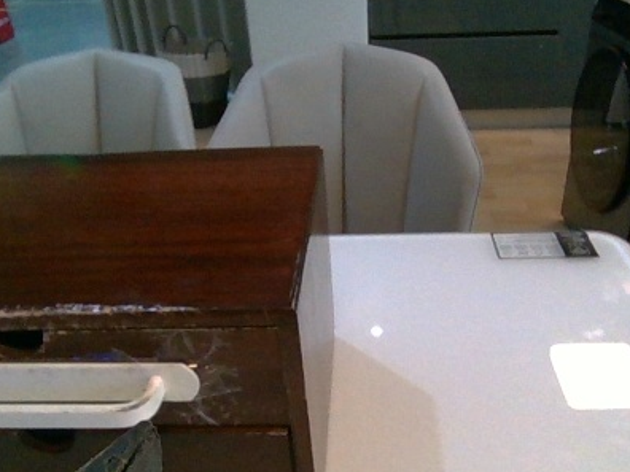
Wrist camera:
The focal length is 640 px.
Q1. How far off is pixel column 366, row 115 from whoever took this picture?
A. 1148 mm B. 3745 mm C. 2525 mm D. 1702 mm
A1. A.

Q2. Of the two, pixel column 583, row 401 and pixel column 277, row 366, which one is farther back?
A. pixel column 583, row 401 B. pixel column 277, row 366
A2. A.

Q3. Work out how much farther pixel column 414, row 205 lies from the camera than pixel column 88, row 263 does.
A. 334 mm B. 1557 mm C. 722 mm
A3. C.

